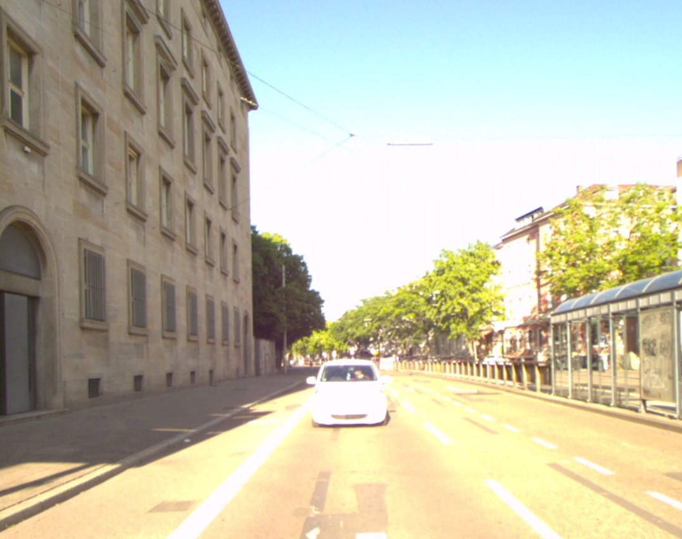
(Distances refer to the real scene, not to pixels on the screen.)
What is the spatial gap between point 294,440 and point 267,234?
51.9 metres

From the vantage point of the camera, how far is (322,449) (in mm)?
9936

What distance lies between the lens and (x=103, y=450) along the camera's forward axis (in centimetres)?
978

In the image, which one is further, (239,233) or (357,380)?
(239,233)

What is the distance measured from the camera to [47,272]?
14363 millimetres

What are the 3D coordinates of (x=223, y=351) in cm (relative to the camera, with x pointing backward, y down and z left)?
(-3169, 467, 655)

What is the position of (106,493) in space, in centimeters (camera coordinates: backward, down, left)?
(-730, 297, 312)

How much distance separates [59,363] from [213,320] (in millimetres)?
15348

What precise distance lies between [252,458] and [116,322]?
10304mm

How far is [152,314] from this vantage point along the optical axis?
21.3 m

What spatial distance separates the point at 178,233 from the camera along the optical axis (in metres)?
25.0

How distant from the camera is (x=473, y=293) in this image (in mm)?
64954

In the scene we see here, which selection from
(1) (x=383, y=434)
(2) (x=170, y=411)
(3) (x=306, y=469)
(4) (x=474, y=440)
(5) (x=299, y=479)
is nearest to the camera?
(5) (x=299, y=479)

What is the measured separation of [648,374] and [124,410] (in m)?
13.7

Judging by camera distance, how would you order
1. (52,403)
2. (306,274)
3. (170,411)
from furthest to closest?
1. (306,274)
2. (170,411)
3. (52,403)

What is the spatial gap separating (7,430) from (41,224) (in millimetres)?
5041

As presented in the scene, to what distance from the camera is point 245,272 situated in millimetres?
39454

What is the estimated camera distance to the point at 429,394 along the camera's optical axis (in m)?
22.4

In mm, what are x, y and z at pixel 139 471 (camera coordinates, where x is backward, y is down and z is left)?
(-8623, 3143, 3148)

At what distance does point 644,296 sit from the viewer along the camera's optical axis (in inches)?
476

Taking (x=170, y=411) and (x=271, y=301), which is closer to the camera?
(x=170, y=411)

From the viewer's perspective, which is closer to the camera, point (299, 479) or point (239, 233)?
point (299, 479)

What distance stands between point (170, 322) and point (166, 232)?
11.5 ft
